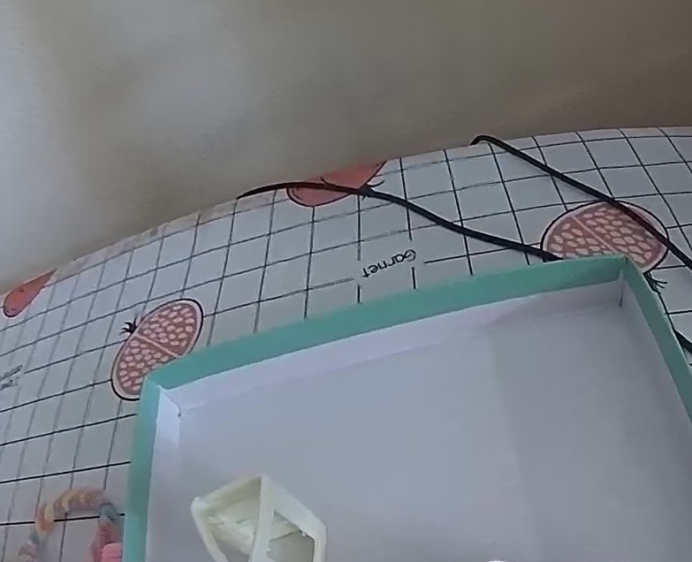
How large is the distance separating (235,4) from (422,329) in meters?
0.284

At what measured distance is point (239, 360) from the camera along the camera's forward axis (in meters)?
0.252

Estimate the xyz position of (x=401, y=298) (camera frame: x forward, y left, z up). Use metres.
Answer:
(0.235, -0.024, -0.007)

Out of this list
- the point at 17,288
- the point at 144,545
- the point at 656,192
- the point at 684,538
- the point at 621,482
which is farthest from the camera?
the point at 17,288

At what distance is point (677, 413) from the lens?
17.9 centimetres

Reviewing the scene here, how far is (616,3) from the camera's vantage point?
0.330 meters

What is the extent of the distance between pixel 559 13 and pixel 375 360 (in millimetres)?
292

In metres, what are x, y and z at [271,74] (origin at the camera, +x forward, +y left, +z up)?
(0.401, 0.061, 0.162)

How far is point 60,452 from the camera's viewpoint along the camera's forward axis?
28.7 centimetres

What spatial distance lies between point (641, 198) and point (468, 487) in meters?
0.196

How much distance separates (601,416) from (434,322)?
8.4 centimetres

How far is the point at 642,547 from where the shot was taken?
15.3 cm

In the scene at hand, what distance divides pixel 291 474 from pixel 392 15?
316 mm

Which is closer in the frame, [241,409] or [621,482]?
[621,482]

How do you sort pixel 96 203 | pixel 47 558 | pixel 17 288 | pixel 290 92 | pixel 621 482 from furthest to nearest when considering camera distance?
pixel 96 203
pixel 17 288
pixel 290 92
pixel 47 558
pixel 621 482

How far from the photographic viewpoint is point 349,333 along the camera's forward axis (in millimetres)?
244

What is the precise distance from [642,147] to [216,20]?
30.8 centimetres

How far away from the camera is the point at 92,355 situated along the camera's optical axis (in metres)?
0.335

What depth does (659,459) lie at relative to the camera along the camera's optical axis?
0.173m

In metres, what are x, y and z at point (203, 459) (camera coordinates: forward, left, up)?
(0.243, 0.070, -0.080)

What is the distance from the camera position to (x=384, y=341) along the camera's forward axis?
246 mm

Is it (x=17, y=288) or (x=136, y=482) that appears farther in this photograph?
(x=17, y=288)
